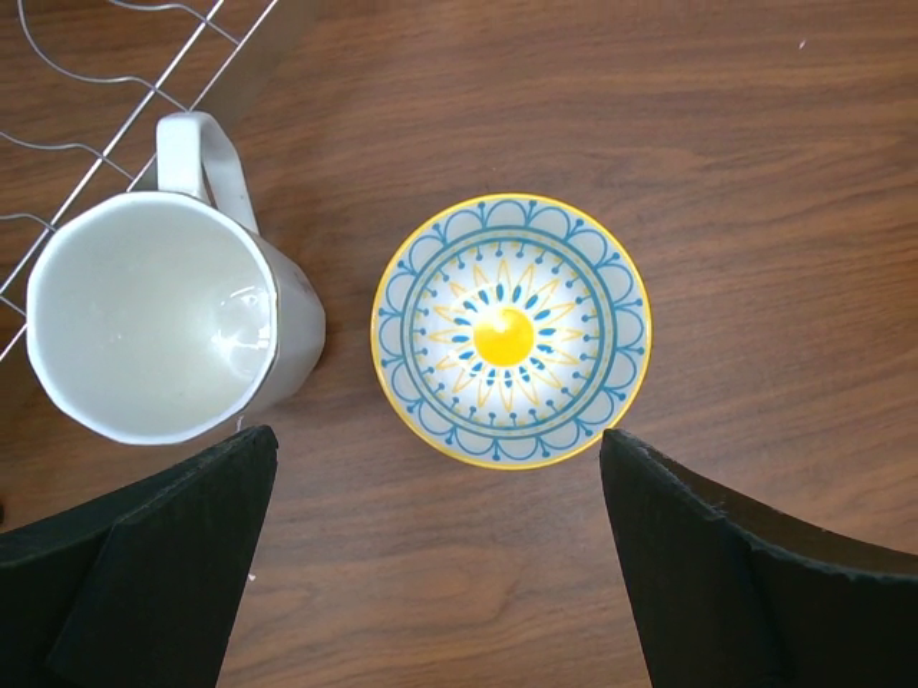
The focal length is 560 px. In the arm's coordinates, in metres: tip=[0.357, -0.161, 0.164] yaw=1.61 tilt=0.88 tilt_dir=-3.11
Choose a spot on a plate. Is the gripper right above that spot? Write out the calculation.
Plate: pixel (511, 323)
Spot straight below the gripper: (445, 409)
Gap right in the image ~ 0.033 m
Gap up in the image ~ 0.042 m
Image right, in the arm's axes = (cos(yaw), sin(yaw)) = (cos(1.61), sin(1.61)) = (-0.039, 0.999)
Image up, in the arm's axes = (-sin(yaw), cos(yaw)) = (-0.999, -0.039)
Move = gap right * image right + gap up * image up = 0.033 * (-0.039, 0.999) + 0.042 * (-0.999, -0.039) = (-0.043, 0.031) m
New position = tip + move = (0.357, -0.161) + (-0.043, 0.031) = (0.314, -0.130) m
Distance to move = sqrt((-0.043)**2 + 0.031**2) = 0.053 m
Lined up (within 0.02 m)? 0.053 >= 0.02, so no
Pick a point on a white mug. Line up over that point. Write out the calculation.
White mug: pixel (174, 323)
Spot straight below the gripper: (445, 409)
Gap right in the image ~ -0.125 m
Gap up in the image ~ 0.039 m
Image right, in the arm's axes = (cos(yaw), sin(yaw)) = (cos(1.61), sin(1.61)) = (-0.039, 0.999)
Image up, in the arm's axes = (-sin(yaw), cos(yaw)) = (-0.999, -0.039)
Move = gap right * image right + gap up * image up = -0.125 * (-0.039, 0.999) + 0.039 * (-0.999, -0.039) = (-0.034, -0.126) m
New position = tip + move = (0.357, -0.161) + (-0.034, -0.126) = (0.323, -0.287) m
Distance to move = sqrt((-0.034)**2 + (-0.126)**2) = 0.131 m
Lined up before moving (within 0.02 m)? 0.131 >= 0.02, so no
